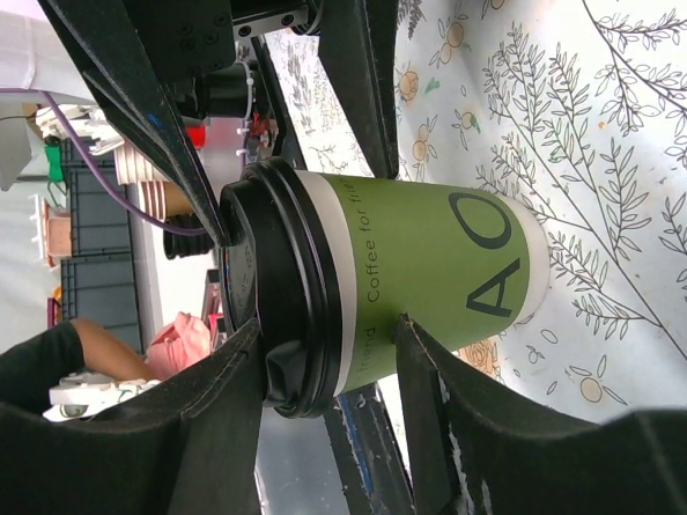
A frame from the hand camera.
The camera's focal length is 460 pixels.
the point at 31,10/the point at 538,6 farther from lens	The point at 31,10.
nearer item, the point at 509,508 vs the point at 339,441	The point at 509,508.
the point at 459,390 camera depth	8.6 cm.
dist the point at 538,6 to the point at 339,441	35.5 cm.
the point at 170,464 depth from viewpoint	6.0 cm.
the point at 416,326 z-depth	13.4 cm.
